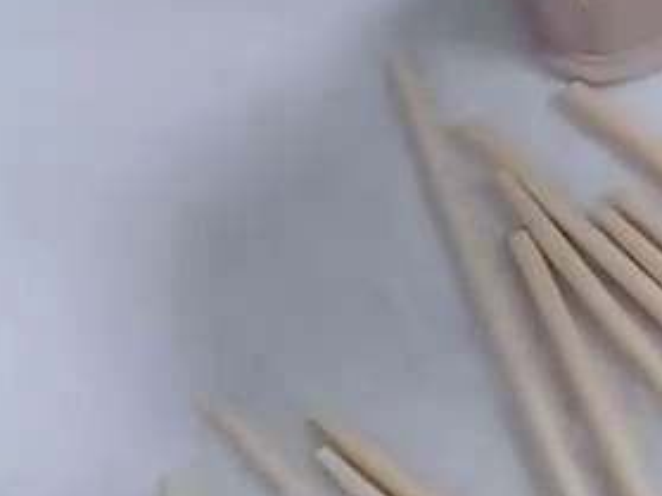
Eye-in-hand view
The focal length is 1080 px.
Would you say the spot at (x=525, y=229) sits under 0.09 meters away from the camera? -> no
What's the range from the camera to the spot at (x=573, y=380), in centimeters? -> That's 21.2 centimeters.
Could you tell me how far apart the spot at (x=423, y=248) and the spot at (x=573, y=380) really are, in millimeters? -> Looks like 43 millimeters.
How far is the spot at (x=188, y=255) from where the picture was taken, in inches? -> Its depth is about 9.6 inches.
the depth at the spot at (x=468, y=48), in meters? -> It's 0.245 meters away.
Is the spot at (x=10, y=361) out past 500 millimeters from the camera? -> no
